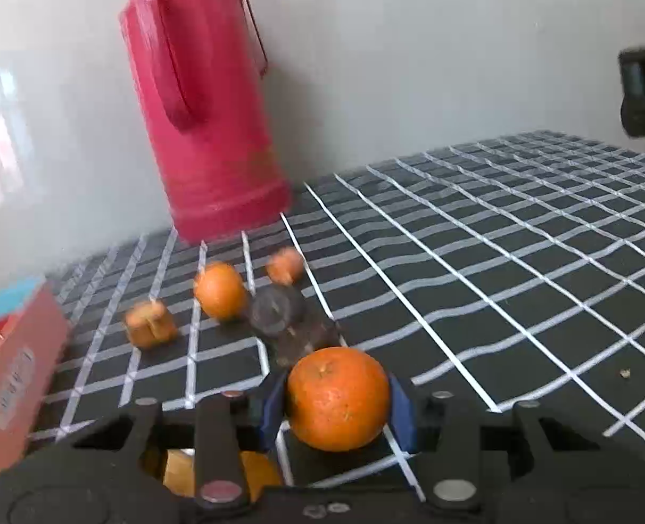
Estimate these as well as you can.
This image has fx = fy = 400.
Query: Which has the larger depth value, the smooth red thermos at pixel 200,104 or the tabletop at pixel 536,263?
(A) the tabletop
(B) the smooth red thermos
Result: B
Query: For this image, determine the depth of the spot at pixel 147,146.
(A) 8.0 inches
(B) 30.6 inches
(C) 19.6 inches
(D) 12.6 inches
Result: C
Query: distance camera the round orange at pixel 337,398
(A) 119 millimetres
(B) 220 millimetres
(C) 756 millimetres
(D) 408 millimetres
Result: A
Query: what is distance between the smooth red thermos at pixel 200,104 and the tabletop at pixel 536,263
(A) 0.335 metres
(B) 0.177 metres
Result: A
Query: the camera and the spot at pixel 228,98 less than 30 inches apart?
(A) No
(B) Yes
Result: B
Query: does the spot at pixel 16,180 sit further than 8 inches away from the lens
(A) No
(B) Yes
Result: B
